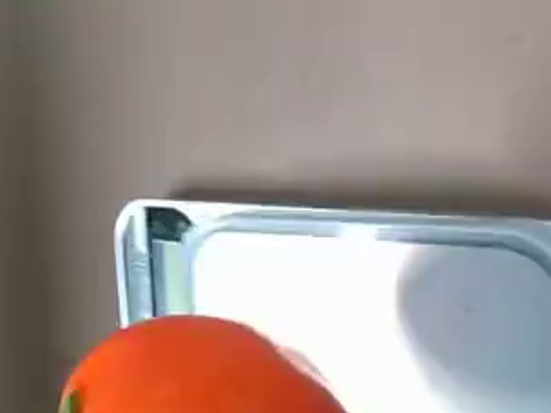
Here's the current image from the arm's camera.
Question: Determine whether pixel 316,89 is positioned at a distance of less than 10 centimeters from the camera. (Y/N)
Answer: N.

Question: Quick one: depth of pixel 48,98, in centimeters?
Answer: Roughly 35.1 centimeters.

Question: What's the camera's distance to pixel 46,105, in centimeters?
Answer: Roughly 35.2 centimeters.

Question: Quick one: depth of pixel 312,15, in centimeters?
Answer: Roughly 26.5 centimeters.

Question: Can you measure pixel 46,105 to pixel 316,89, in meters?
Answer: Roughly 0.154 meters.

